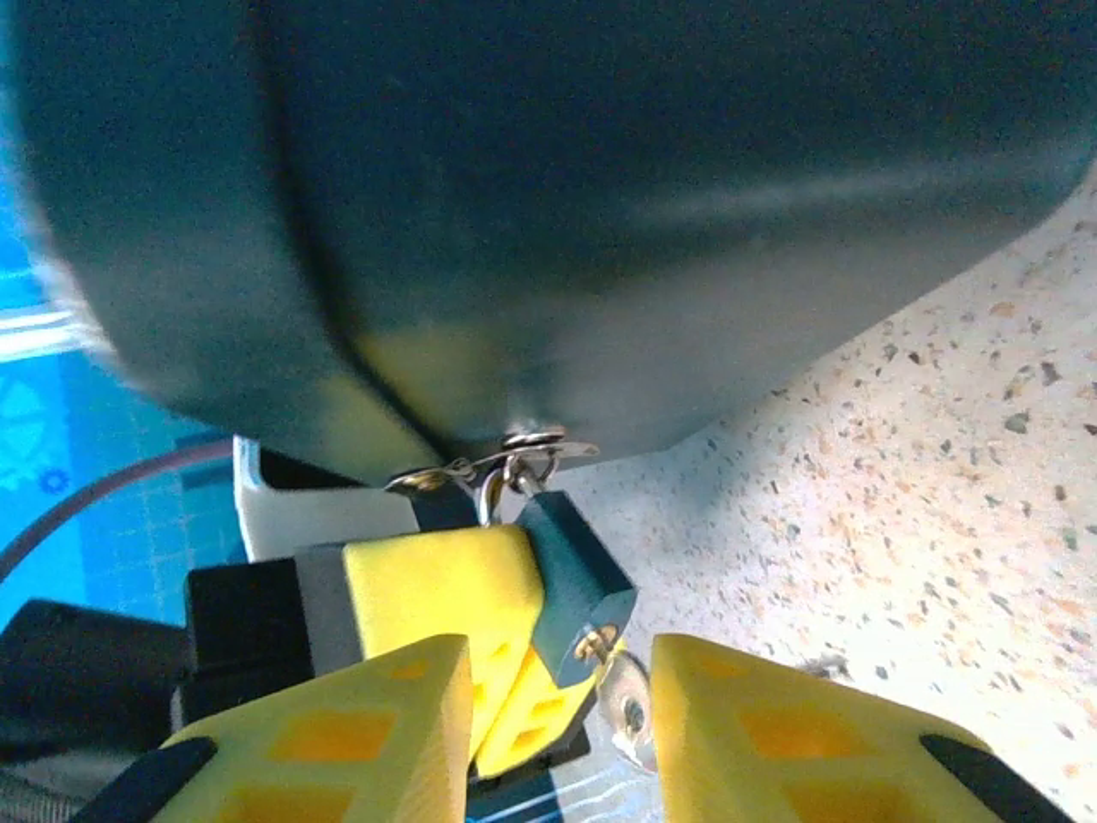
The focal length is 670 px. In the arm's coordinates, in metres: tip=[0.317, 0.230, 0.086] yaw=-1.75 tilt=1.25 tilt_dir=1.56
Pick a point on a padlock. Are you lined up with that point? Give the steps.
Padlock: pixel (575, 583)
Where the gripper would land if lowered vertically: (990, 533)
Gap right in the picture ≈ -0.015 m
Gap up in the picture ≈ -0.002 m
Picture right, in the arm's axes = (cos(yaw), sin(yaw)) = (cos(-1.75), sin(-1.75)) = (-0.178, -0.984)
Picture up, in the arm's axes = (-sin(yaw), cos(yaw)) = (0.984, -0.178)
Move = gap right × picture right + gap up × picture up = -0.015 × (-0.178, -0.984) + (-0.002) × (0.984, -0.178) = (0.001, 0.015) m
Goal = tip + move = (0.317, 0.230) + (0.001, 0.015) = (0.318, 0.245) m
Length of the move = √(0.001² + 0.015²) = 0.015 m
Lined up (within 0.02 m)? 0.015 < 0.02, so yes
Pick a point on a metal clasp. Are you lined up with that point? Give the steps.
Metal clasp: pixel (515, 450)
Where the gripper would land if lowered vertically: (990, 533)
Gap right in the picture ≈ -0.040 m
Gap up in the picture ≈ 0.008 m
Picture right, in the arm's axes = (cos(yaw), sin(yaw)) = (cos(-1.75), sin(-1.75)) = (-0.178, -0.984)
Picture up, in the arm's axes = (-sin(yaw), cos(yaw)) = (0.984, -0.178)
Move = gap right × picture right + gap up × picture up = -0.040 × (-0.178, -0.984) + 0.008 × (0.984, -0.178) = (0.015, 0.038) m
Goal = tip + move = (0.317, 0.230) + (0.015, 0.038) = (0.332, 0.268) m
Length of the move = √(0.015² + 0.038²) = 0.041 m
Lined up (within 0.02 m)? 0.041 ≥ 0.02, so no
